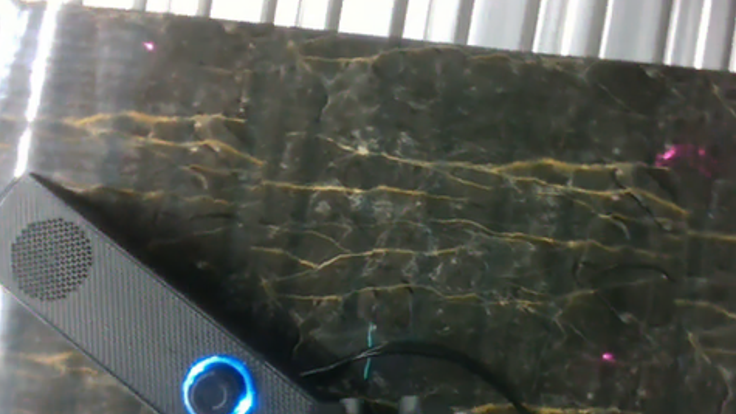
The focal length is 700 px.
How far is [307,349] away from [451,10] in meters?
0.226

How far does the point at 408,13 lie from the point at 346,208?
0.126 meters

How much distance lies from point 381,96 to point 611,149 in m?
0.142

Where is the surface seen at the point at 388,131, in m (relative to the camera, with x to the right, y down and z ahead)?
(0.012, -0.046, 0.428)

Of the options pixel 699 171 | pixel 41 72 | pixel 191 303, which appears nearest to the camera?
pixel 191 303

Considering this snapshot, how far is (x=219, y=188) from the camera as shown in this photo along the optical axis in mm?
433

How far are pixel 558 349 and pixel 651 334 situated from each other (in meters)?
0.056

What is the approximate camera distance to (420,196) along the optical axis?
1.394 feet

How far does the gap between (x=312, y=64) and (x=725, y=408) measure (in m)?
0.323

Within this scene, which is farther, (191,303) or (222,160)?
(222,160)

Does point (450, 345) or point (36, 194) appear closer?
point (36, 194)

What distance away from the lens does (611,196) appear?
1.370 feet

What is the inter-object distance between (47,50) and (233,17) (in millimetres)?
117

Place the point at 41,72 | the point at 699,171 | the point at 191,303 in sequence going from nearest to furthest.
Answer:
the point at 191,303 < the point at 699,171 < the point at 41,72

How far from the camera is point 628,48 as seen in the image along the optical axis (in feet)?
1.387

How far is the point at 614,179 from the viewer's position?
418mm

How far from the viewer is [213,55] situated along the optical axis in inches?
17.20

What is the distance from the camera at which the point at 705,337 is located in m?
0.412

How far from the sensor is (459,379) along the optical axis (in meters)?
0.419

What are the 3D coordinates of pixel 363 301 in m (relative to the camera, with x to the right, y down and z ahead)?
(-0.003, 0.058, 0.425)

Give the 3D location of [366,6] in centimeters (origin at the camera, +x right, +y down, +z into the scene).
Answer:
(-0.1, -12.3, 43.4)

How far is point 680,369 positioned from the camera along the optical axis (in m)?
0.412

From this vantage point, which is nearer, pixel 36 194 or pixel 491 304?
pixel 36 194
